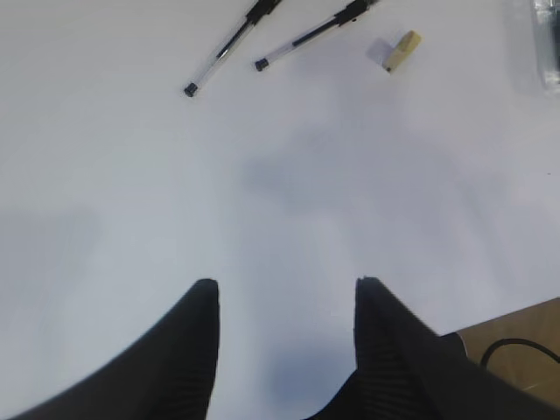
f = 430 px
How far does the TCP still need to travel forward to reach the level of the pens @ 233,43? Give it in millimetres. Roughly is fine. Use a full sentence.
To be level with the pens @ 233,43, the gripper must still advance 275 mm.
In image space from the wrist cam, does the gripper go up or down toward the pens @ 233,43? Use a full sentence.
For pointing at the pens @ 233,43, the required shift in the wrist image is up.
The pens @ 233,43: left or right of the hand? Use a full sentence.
Relative to the end effector, the pens @ 233,43 falls on the left.
